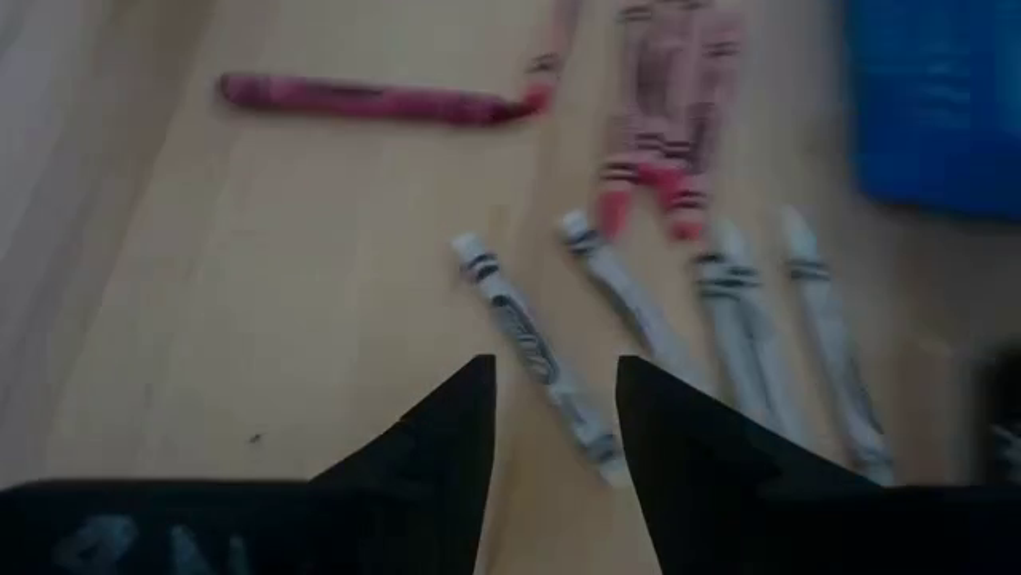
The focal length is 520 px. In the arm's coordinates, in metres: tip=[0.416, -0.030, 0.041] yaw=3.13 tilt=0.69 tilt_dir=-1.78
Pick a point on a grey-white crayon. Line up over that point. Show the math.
Grey-white crayon: pixel (554, 374)
Going straight down, the gripper lands at: (528, 403)
Error right in the picture ~ 0.007 m
Error up in the picture ~ 0.008 m
Picture right, in the arm's axes = (cos(yaw), sin(yaw)) = (cos(3.13), sin(3.13)) = (-1.000, 0.012)
Picture up, in the arm's axes = (-sin(yaw), cos(yaw)) = (-0.012, -1.000)
Move = error right * picture right + error up * picture up = 0.007 * (-1.000, 0.012) + 0.008 * (-0.012, -1.000) = (-0.007, -0.008) m
Goal = tip + move = (0.416, -0.030) + (-0.007, -0.008) = (0.409, -0.038) m
Length of the move = sqrt((-0.007)**2 + (-0.008)**2) = 0.011 m
Already lined up (within 0.02 m)? 0.011 < 0.02, so yes
